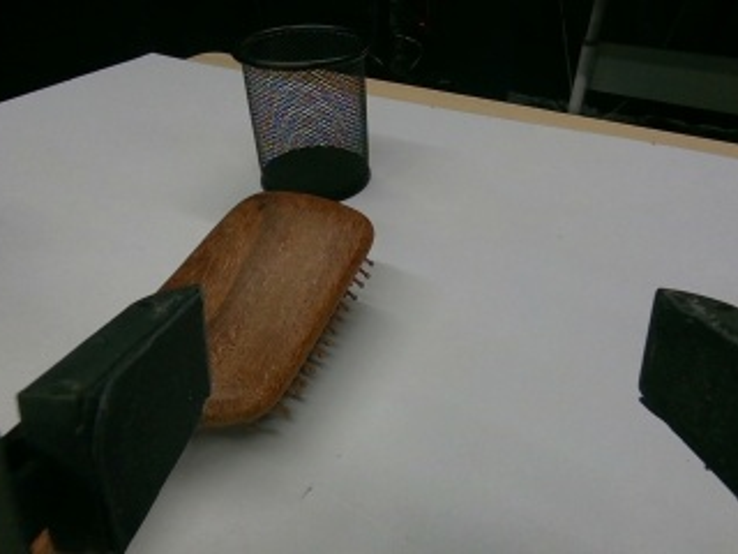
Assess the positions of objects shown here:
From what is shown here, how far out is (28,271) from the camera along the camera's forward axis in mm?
307

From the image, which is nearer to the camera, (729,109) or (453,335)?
(453,335)

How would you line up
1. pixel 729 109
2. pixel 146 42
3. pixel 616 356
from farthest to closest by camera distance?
1. pixel 729 109
2. pixel 146 42
3. pixel 616 356

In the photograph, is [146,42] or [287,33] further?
[146,42]

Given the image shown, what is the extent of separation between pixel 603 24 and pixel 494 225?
1.57 meters

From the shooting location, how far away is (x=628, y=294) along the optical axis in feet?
0.89

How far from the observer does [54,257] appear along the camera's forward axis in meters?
0.32

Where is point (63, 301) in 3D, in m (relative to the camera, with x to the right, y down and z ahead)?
(-0.172, 0.014, 0.285)

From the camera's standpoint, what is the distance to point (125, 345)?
6.6 centimetres

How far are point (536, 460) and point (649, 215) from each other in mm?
211

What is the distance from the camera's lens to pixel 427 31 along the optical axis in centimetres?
200.7

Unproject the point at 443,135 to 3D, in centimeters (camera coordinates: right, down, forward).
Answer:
(6.6, -12.4, 43.8)

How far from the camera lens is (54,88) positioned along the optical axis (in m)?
0.55

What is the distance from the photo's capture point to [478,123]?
0.46 m

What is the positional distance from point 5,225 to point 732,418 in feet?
1.36

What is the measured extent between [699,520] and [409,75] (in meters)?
2.06

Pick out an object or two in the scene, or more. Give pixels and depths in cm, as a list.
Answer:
- cup (305, 109): 31.1 cm
- brush (273, 296): 21.4 cm

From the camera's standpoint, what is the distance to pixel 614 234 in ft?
1.03
